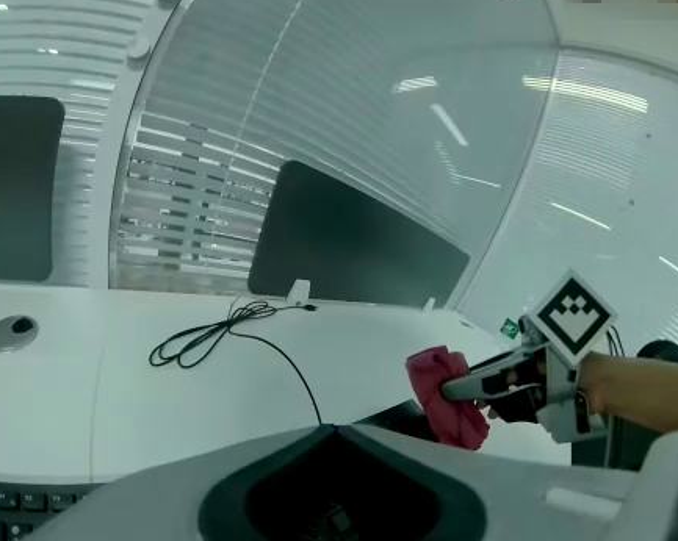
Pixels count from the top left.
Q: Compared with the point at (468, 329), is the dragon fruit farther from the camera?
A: No dragon fruit in view, so I can't say.
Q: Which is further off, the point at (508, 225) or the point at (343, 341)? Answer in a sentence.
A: The point at (508, 225) is further.
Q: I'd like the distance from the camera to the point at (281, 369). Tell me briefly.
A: Depth: 10.9 inches.
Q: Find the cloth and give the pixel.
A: (437, 401)
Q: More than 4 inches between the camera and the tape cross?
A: I can't answer that: there isn't a tape cross in the photo.
